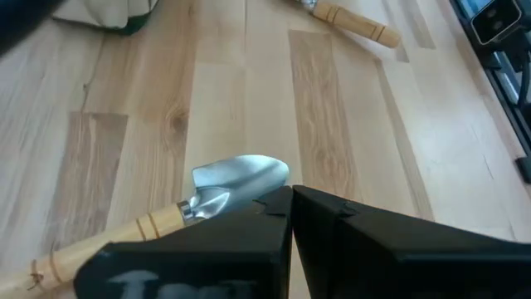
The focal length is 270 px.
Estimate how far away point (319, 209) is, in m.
0.075
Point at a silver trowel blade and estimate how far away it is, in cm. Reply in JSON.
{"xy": [235, 179], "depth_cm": 17.6}
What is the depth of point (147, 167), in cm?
18.5
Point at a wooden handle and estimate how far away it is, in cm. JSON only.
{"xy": [52, 270], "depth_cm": 14.8}
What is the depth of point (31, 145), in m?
0.176
